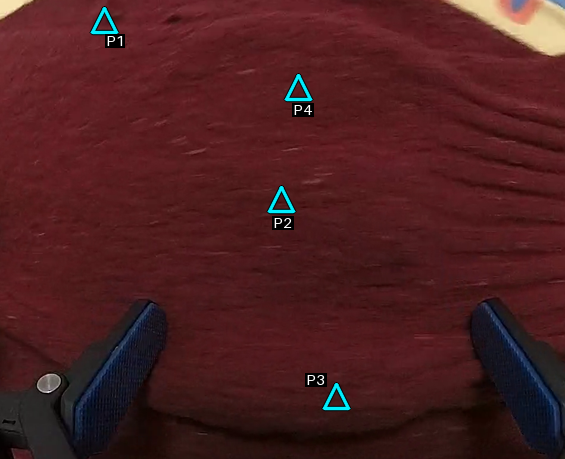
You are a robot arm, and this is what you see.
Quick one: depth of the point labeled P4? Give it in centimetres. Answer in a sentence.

The distance from the camera to the point labeled P4 is 13.8 centimeters.

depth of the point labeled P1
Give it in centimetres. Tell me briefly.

The point labeled P1 sits 18.0 centimeters from the camera.

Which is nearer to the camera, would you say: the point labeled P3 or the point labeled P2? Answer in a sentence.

Between the point labeled P2 and the point labeled P3, the nearer to the camera turns out to be the point labeled P3.

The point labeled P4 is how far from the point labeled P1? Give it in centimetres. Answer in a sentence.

The segment joining the point labeled P1 and the point labeled P4 has a length of 14.4 centimeters.

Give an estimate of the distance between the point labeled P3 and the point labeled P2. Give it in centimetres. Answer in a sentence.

Measured in 3D, the distance from the point labeled P3 to the point labeled P2 is 6.9 centimeters.

